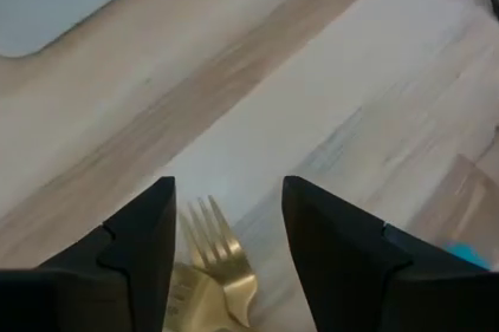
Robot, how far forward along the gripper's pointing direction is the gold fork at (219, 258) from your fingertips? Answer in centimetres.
4.5 cm
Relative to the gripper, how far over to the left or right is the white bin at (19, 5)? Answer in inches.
3.7 in to the left
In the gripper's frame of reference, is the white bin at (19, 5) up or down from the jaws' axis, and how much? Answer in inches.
1.9 in up
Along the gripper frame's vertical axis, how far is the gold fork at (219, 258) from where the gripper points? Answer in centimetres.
5.9 cm down
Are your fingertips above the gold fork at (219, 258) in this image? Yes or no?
yes
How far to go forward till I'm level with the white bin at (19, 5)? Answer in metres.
0.091 m
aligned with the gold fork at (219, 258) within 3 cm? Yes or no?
no
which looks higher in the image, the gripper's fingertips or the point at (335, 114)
the point at (335, 114)
